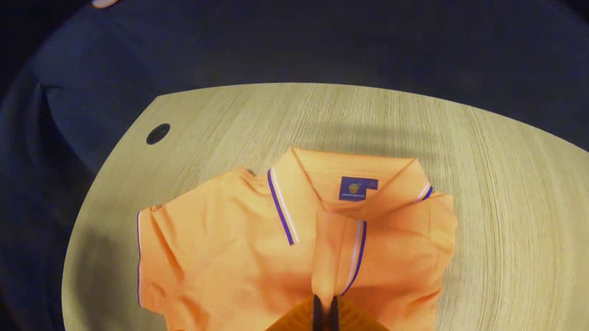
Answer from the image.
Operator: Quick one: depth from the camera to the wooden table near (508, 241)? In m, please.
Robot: 0.166 m
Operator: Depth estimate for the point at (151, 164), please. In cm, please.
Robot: 34.4 cm
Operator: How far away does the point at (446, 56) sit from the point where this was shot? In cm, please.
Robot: 23.0 cm
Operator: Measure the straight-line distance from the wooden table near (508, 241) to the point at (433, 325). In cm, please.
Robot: 14.5 cm
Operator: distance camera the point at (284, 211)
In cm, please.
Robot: 22.6 cm
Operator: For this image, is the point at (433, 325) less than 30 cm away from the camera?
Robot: yes
